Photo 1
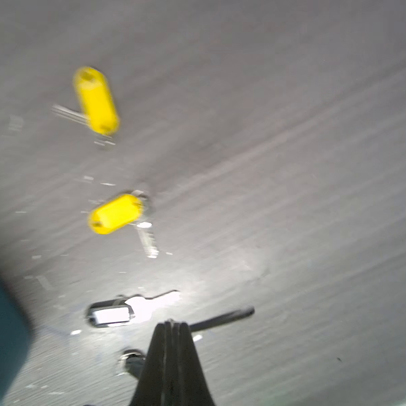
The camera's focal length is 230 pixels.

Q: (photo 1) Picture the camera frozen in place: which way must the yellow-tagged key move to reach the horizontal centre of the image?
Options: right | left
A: right
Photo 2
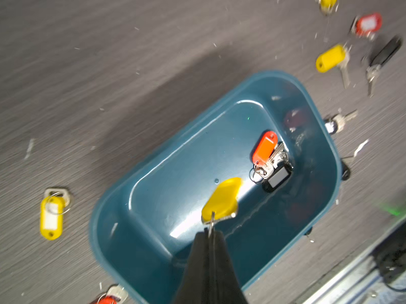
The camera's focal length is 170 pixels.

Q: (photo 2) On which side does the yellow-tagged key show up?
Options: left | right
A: left
